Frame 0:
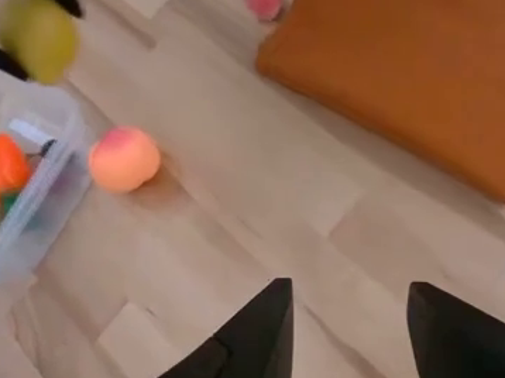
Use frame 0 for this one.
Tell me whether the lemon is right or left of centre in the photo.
left
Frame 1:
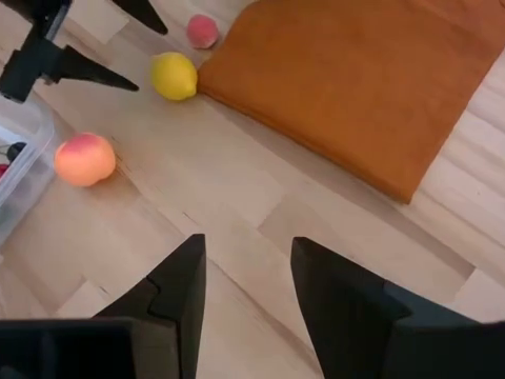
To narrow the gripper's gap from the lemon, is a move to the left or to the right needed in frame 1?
left
